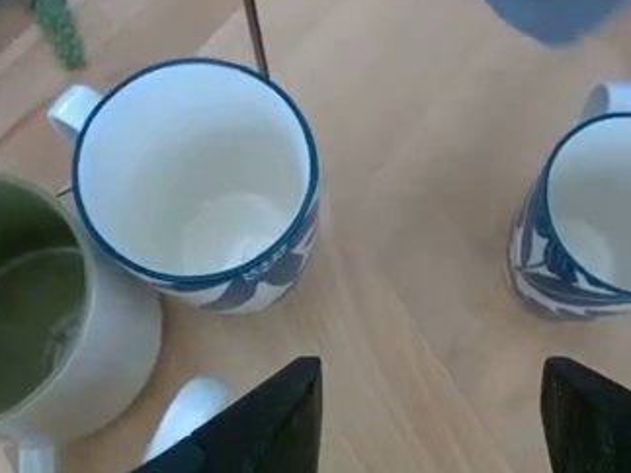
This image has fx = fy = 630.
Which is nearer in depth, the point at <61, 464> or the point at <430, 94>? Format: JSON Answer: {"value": "point at <61, 464>"}
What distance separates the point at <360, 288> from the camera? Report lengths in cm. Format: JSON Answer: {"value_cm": 32.8}
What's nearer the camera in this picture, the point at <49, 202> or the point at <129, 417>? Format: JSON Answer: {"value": "point at <49, 202>"}
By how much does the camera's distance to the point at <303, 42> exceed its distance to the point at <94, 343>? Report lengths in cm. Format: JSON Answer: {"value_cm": 18.3}
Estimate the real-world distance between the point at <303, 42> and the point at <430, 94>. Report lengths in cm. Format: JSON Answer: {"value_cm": 9.0}
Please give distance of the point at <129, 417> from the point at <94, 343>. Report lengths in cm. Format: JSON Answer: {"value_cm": 8.7}
